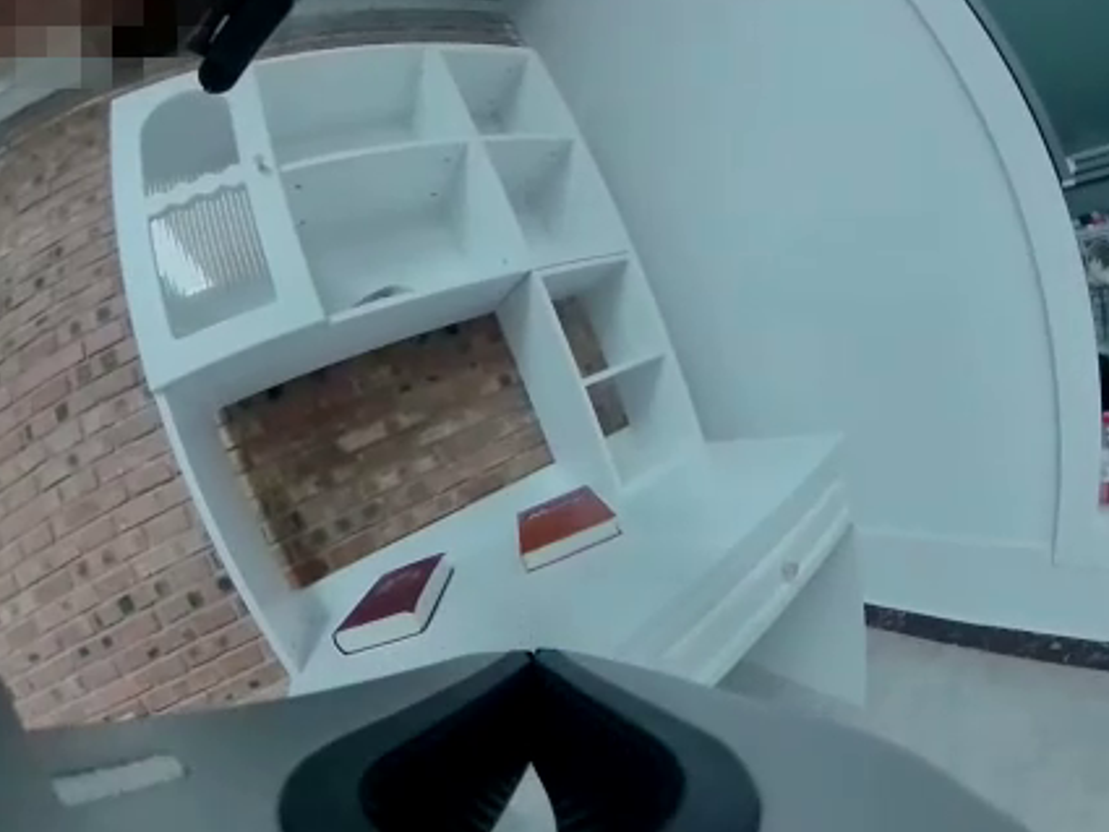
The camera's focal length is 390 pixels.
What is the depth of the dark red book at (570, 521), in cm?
67.6
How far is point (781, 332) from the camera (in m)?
0.894
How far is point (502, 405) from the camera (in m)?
1.038
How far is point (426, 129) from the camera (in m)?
0.794
